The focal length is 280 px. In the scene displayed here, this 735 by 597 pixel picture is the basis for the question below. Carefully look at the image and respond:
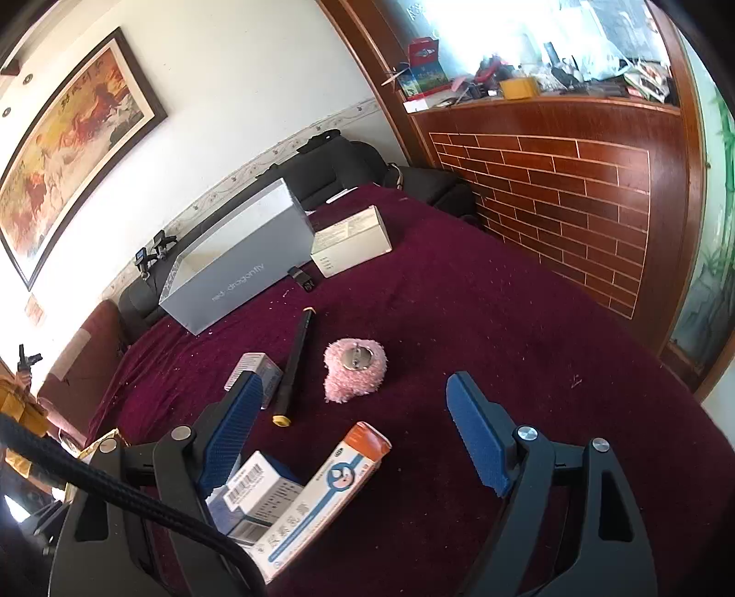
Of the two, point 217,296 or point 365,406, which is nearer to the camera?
point 365,406

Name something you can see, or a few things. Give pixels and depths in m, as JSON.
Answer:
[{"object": "boxed ointment tube", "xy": [321, 495], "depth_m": 0.144}]

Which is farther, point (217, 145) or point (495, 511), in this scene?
point (217, 145)

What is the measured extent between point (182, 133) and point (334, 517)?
183.8 centimetres

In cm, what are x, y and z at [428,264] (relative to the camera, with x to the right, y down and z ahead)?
(8.1, -4.1, 30.0)

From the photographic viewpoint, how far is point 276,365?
0.276 m

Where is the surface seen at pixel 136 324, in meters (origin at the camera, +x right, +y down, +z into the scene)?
(-1.347, 0.139, 1.380)

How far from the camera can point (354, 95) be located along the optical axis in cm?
138.9

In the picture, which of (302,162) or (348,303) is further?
(302,162)

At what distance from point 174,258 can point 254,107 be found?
988 mm

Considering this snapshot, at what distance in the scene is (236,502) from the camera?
144mm

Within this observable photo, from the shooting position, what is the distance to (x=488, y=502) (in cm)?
11.3

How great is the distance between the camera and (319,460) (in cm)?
18.5

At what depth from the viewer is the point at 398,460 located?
16.0cm

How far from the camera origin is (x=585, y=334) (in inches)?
5.88

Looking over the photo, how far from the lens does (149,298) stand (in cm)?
135.6

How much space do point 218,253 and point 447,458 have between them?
566mm

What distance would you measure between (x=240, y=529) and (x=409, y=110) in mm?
1415
